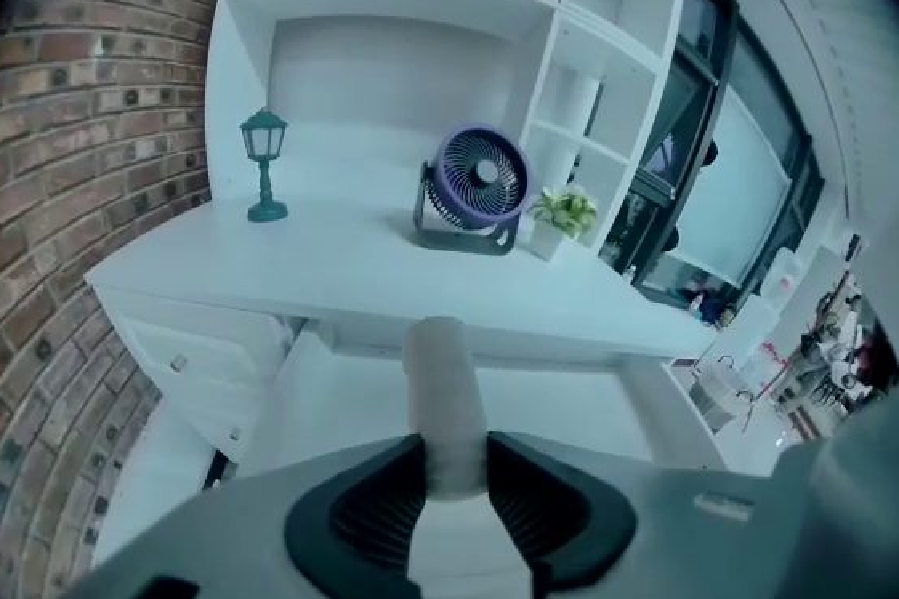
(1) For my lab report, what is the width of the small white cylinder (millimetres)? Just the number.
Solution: 33
